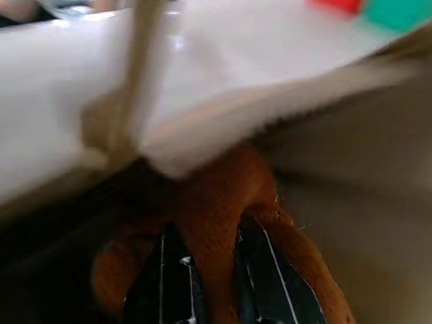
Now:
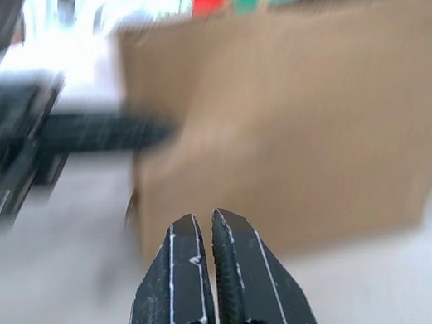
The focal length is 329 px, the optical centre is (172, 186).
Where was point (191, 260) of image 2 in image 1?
on the gripper
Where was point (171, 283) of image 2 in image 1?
on the gripper
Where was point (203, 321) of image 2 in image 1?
on the gripper
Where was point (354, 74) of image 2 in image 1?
out of view
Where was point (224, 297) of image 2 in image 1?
on the gripper
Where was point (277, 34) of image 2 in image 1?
out of view
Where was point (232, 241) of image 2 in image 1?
on the gripper
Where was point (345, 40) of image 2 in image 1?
out of view
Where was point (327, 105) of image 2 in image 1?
out of view
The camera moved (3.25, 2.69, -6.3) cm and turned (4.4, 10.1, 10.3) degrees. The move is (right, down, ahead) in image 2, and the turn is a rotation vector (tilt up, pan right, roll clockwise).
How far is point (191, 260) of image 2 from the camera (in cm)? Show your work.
In image 1: it moves with the camera, so can't triangulate
Depth by eye ≈ 7.0 cm
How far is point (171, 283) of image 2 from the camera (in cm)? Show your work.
In image 1: it moves with the camera, so can't triangulate
Depth by eye ≈ 6.5 cm
